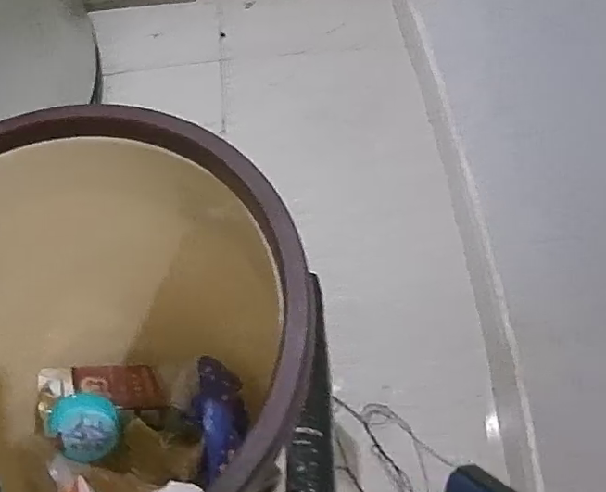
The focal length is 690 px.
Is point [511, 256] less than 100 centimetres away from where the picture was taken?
Yes
